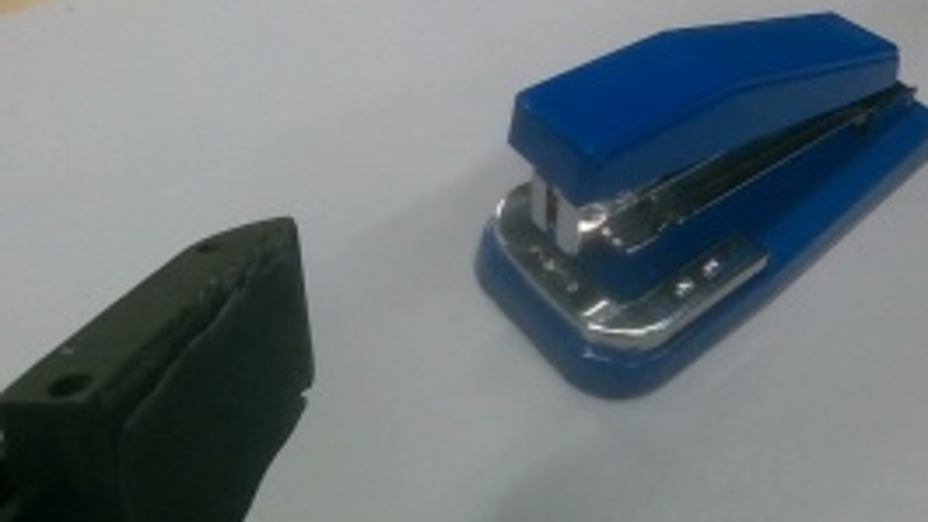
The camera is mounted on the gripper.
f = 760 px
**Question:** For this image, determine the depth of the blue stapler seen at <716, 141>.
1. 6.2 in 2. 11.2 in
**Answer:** 1

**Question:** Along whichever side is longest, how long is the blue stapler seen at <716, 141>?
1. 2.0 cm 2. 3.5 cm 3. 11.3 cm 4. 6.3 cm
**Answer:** 3

